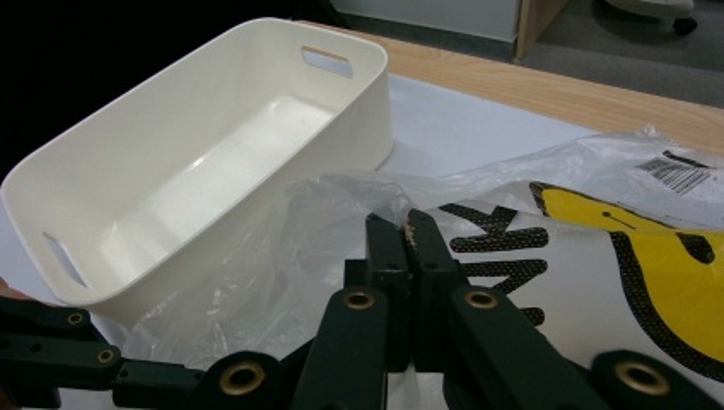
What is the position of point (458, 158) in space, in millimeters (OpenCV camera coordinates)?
(86, -41, 329)

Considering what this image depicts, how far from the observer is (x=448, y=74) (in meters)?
0.442

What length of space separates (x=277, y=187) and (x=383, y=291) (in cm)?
17.0

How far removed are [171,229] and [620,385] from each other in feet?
1.177

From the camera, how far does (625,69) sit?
4.124 ft

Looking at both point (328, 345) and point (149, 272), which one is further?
point (149, 272)

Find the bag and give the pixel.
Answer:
(282,257)

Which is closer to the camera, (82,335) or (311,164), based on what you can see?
(82,335)

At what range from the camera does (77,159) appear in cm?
31.8

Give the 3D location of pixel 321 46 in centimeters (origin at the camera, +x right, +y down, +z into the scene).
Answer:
(-3.7, -14.6, 34.4)

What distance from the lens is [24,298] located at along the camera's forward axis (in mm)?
154

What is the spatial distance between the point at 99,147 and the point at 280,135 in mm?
164

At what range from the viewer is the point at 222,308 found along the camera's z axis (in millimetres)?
238

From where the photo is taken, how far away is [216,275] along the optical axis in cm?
23.3

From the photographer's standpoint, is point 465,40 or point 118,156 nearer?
point 118,156

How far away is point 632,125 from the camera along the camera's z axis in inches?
13.40

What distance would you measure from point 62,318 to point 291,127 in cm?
28.8

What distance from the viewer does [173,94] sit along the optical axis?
358 mm

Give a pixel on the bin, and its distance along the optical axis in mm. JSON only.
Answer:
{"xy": [212, 128], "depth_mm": 400}
